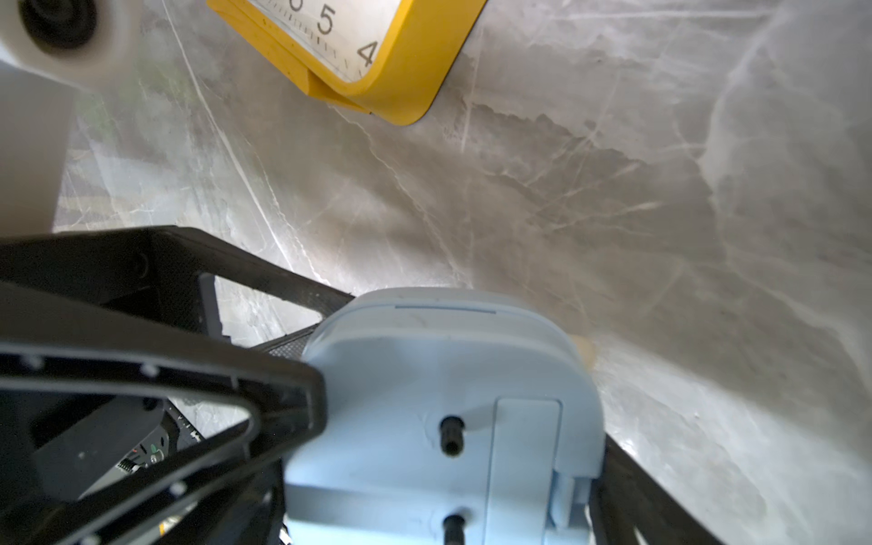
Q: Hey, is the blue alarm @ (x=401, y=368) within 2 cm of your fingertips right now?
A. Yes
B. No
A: B. No
